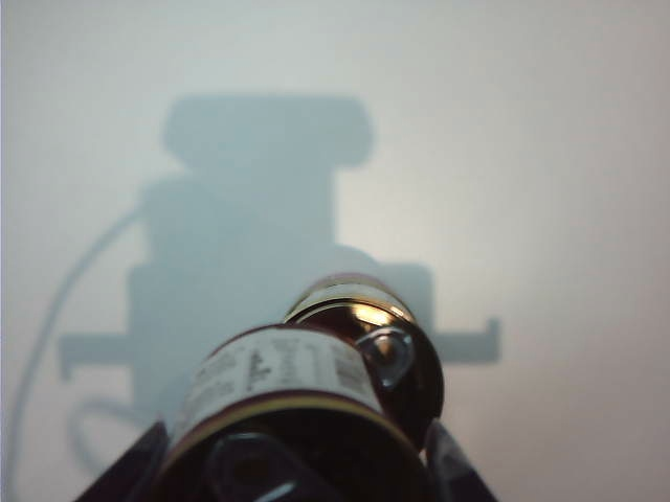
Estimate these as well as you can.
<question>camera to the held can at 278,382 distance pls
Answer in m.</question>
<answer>0.090 m</answer>
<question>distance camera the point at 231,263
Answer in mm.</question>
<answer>205 mm</answer>
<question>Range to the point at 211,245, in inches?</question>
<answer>8.0 in</answer>
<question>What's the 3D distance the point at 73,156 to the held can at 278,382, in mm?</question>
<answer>164 mm</answer>
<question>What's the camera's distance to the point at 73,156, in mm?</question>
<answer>201 mm</answer>
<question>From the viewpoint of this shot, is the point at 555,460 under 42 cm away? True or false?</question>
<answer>true</answer>
